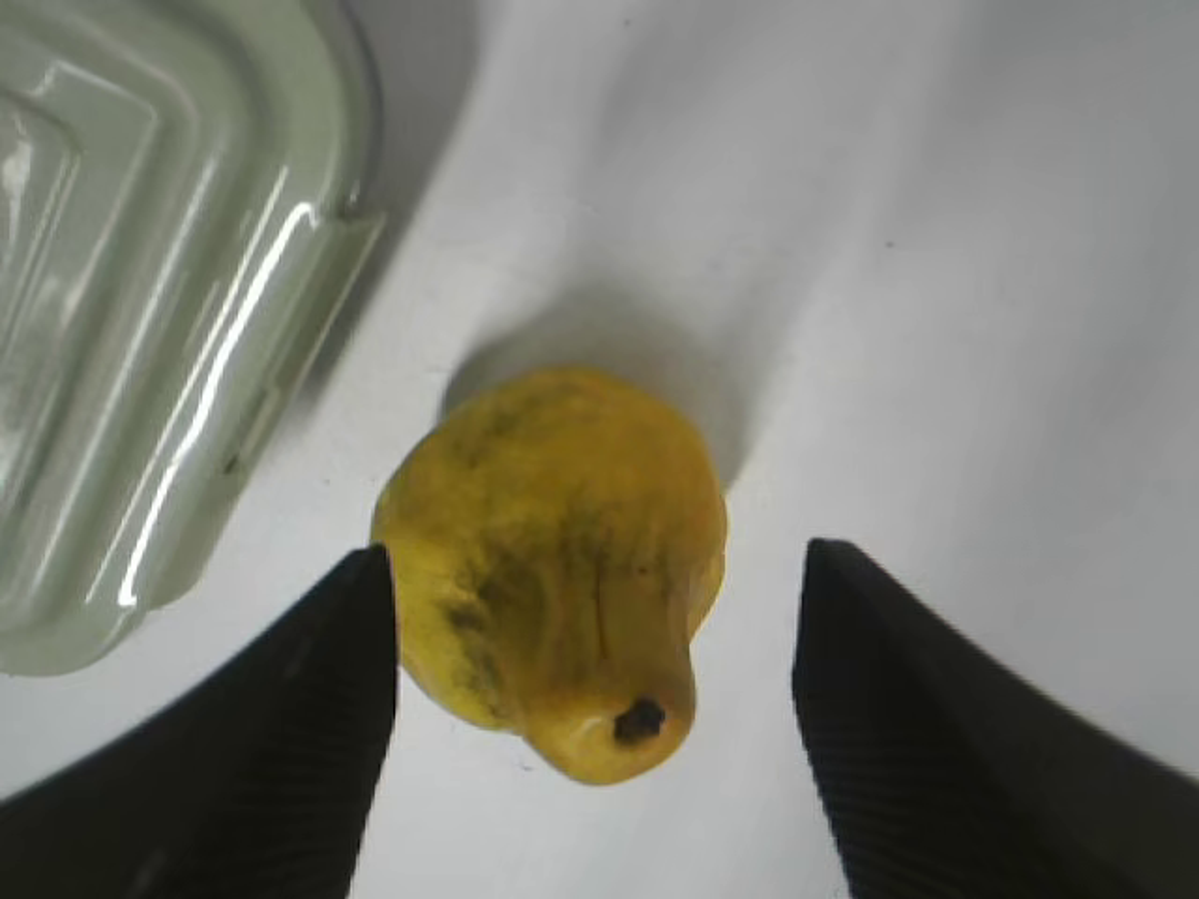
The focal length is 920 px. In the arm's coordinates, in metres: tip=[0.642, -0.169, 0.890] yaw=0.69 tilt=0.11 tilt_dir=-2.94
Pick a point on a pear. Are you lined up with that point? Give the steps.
Pear: at (555, 562)
Where the gripper would land: (613, 480)
Offset right in the image ≈ -0.008 m
Offset up in the image ≈ -0.008 m
Image right, in the arm's axes = (cos(yaw), sin(yaw)) = (cos(0.69), sin(0.69)) = (0.771, 0.637)
Image up, in the arm's axes = (-sin(yaw), cos(yaw)) = (-0.637, 0.771)
Move = offset right × image right + offset up × image up = -0.008 × (0.771, 0.637) + (-0.008) × (-0.637, 0.771) = (-0.001, -0.011) m
New position = tip + move = (0.642, -0.169) + (-0.001, -0.011) = (0.641, -0.180) m
Length of the move = √((-0.001)² + (-0.011)²) = 0.011 m
Lined up (within 0.02 m)? 0.011 < 0.02, so yes
